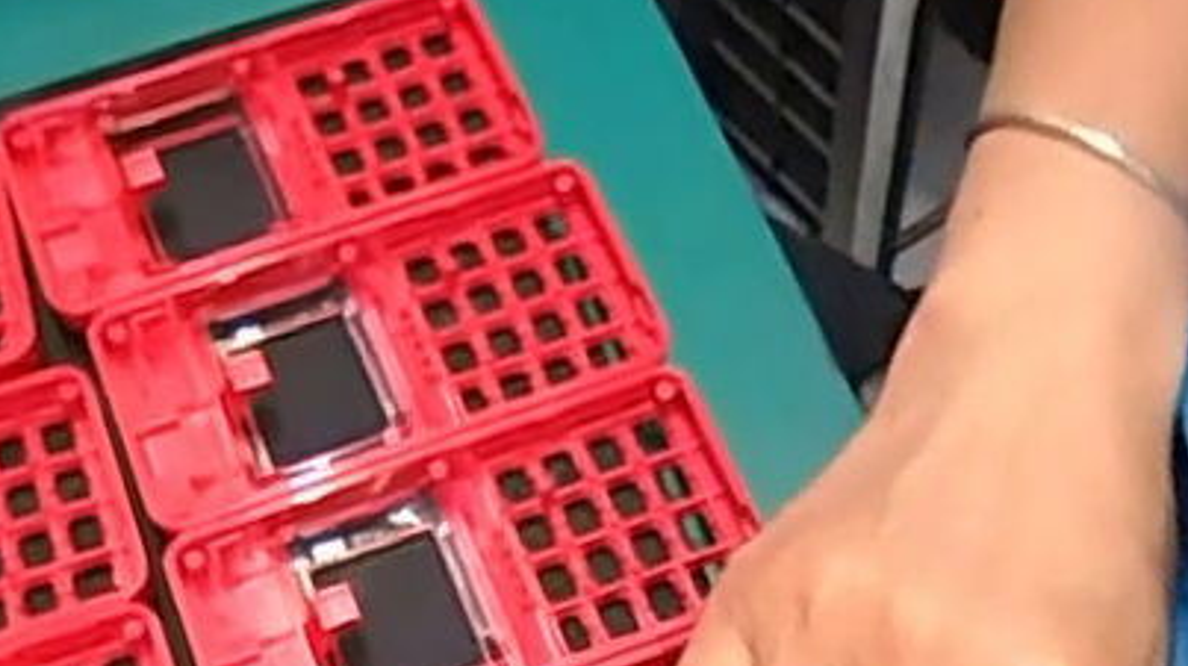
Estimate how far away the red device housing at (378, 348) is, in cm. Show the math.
Endpoints: (121, 431), (632, 249)
True size ≈ 12.4 cm
Size in pixels = sqrt((632 - 121)^2 + (431 - 249)^2) = 542 px
Focal length ≈ 1860 px
Depth = focal length * true size / size in pixels = 1860 * 12.4 / 542 = 42.6 cm
